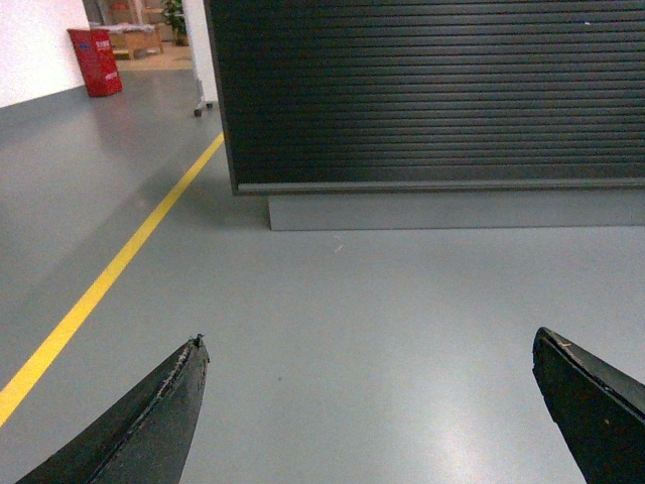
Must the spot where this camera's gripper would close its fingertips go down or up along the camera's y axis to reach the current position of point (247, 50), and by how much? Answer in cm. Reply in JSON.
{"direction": "up", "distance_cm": 50.5}

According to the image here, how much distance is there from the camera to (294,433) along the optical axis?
681mm

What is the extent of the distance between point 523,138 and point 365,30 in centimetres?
49.2

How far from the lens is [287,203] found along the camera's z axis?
1.22m

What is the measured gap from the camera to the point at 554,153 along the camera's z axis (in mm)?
1077

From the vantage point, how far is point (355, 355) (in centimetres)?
82.5

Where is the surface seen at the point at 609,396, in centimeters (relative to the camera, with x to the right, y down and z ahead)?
(5.2, 2.8, 7.5)

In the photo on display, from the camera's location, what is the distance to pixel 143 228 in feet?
4.27

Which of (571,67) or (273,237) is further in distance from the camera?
(273,237)

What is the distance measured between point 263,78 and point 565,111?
0.77 m

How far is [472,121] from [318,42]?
432mm

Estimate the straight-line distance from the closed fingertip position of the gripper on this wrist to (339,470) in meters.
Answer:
0.61

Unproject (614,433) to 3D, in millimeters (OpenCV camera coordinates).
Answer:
(52, 34, 75)

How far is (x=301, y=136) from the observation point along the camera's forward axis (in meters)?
1.07

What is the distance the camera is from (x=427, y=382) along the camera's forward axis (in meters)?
0.76

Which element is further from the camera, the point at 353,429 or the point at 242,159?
the point at 242,159

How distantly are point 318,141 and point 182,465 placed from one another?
1.05 meters

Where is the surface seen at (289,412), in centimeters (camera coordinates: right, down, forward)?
(-7.6, 28.9, 71.3)

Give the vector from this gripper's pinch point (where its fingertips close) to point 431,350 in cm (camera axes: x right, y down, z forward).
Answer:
(19.5, 18.4, 73.1)

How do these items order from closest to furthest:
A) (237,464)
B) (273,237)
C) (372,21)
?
(237,464) → (372,21) → (273,237)

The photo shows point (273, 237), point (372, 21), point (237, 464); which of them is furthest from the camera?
point (273, 237)

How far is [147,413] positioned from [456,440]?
696 millimetres

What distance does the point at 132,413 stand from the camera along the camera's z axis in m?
0.07

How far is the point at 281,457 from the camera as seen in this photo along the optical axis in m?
0.65

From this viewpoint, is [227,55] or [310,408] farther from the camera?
[227,55]

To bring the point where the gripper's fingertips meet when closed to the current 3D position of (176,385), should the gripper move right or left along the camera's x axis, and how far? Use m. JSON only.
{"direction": "left", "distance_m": 0.041}

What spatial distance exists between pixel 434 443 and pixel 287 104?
83.6 cm
